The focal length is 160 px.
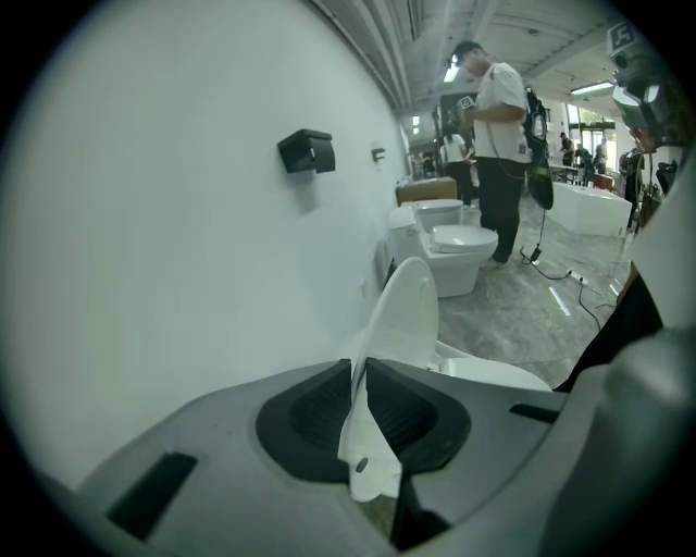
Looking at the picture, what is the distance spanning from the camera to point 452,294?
3.751 feet

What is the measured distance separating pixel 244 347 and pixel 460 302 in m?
1.28

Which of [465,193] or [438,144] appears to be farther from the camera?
[438,144]

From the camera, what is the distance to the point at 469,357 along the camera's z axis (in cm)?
40.2

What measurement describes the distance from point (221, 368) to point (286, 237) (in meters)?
0.36

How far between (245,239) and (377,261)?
38.68 inches

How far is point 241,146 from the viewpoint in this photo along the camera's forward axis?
286 millimetres

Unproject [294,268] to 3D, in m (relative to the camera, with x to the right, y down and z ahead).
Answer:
(-0.178, -0.032, 0.469)

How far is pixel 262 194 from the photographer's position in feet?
1.19

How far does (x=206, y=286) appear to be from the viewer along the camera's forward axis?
9.82 inches

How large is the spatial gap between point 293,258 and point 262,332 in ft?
0.73

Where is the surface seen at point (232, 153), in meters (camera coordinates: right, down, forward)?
(-0.279, -0.286, 0.269)

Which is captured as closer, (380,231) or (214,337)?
(214,337)

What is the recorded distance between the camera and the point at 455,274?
1050mm

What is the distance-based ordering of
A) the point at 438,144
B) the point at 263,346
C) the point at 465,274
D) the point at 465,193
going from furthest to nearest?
the point at 438,144, the point at 465,193, the point at 465,274, the point at 263,346

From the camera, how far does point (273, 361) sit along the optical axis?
38.0 cm

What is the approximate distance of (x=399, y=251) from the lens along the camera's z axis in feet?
3.26
